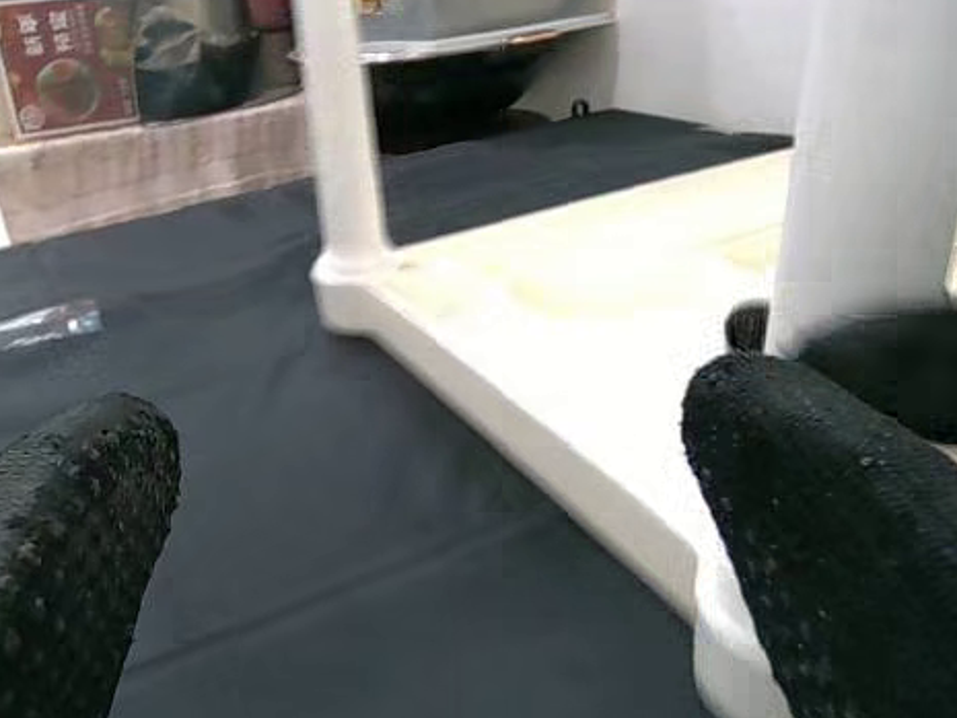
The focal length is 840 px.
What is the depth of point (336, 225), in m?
0.489
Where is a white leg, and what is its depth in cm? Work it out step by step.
Position in the image: (340, 126)
Edge pixels: (304, 92), (366, 87)
Apparent size = √((366 − 304)² + (92 − 87)²) = 62 px
True size ≈ 3.4 cm
Distance = focal length × true size ÷ apparent size = 840 × 3.4 ÷ 62 = 46.1 cm
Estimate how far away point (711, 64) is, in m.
0.871
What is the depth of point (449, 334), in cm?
41.6
